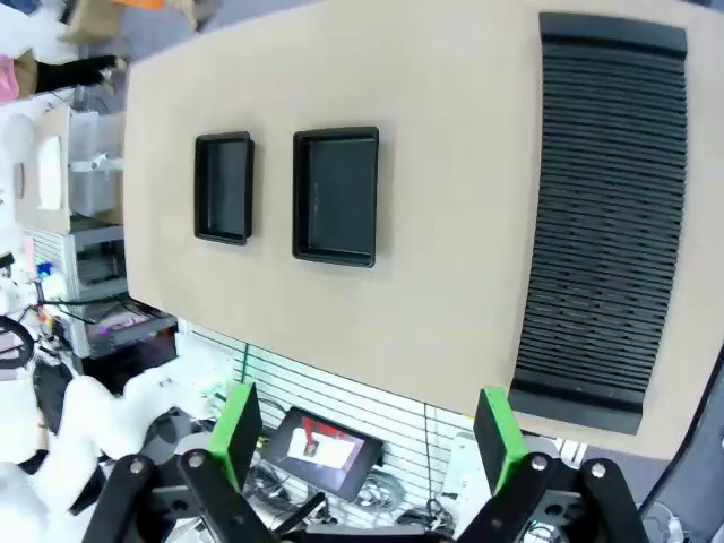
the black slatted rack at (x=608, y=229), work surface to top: 4.6 centimetres.
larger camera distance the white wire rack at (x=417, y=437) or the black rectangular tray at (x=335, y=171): The white wire rack.
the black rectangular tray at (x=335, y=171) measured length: 19.0 centimetres.
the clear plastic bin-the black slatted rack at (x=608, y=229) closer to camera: The black slatted rack.
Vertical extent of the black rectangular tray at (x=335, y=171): 2.5 centimetres.
